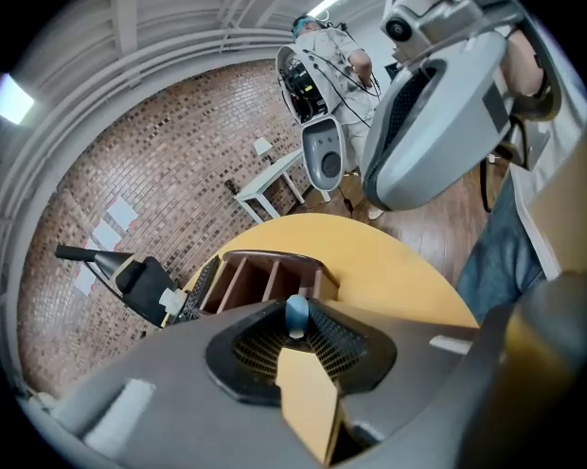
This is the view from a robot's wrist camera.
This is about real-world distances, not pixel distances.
Q1. Give an estimate of the distance between pixel (299, 230) and pixel (414, 243).
A1. About 99.5 cm

Q2. please estimate depth for the utility knife at (297, 313)
A2. About 10.3 cm

Q3. Taking 300 cm as the threshold, is pixel (376, 212) beyond it from the camera? Yes or no?
A3. No

